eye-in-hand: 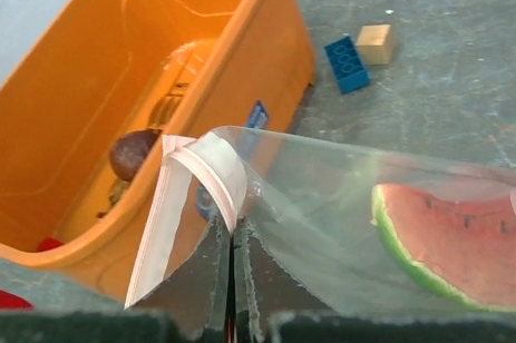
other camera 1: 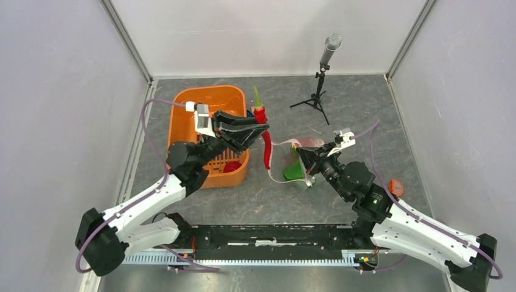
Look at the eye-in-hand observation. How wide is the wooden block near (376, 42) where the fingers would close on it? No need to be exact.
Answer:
4 cm.
